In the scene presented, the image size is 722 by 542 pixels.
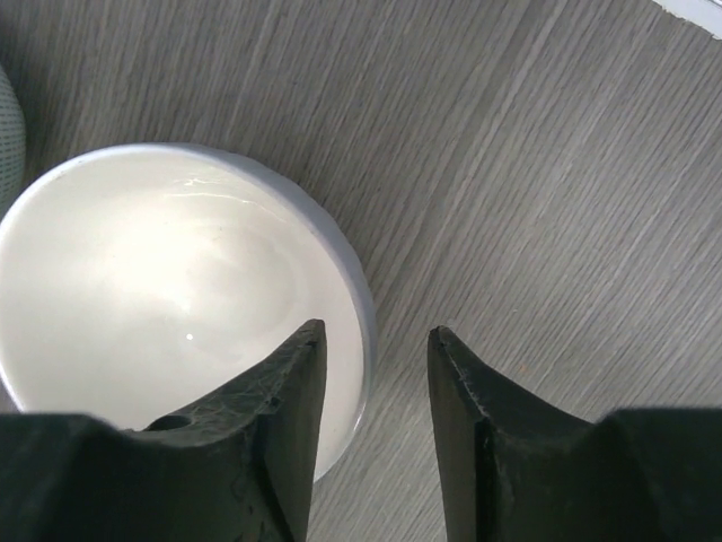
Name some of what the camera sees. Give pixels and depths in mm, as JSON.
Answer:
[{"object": "white bowl", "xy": [139, 294], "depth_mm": 184}, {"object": "table", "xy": [590, 169], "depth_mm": 173}]

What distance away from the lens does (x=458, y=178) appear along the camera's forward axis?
181mm

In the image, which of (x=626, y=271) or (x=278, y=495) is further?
(x=626, y=271)

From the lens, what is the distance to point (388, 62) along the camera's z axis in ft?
0.570

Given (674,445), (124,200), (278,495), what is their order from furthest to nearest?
(124,200) > (278,495) > (674,445)

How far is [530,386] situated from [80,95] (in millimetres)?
213

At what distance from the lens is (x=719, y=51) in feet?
0.513

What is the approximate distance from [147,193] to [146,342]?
0.058m

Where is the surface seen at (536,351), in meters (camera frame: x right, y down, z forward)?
(0.072, 0.033, 0.195)

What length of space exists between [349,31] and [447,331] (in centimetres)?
11.2

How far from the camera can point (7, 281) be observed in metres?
0.146

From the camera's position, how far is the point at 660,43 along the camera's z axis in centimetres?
15.9

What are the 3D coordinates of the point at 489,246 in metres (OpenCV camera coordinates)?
(0.050, -0.009, 0.186)

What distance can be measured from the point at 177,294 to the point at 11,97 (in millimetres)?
85

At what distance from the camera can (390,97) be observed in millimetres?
177

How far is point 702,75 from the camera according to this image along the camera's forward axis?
0.522 ft

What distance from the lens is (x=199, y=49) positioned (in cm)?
18.2

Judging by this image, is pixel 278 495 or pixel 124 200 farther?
pixel 124 200
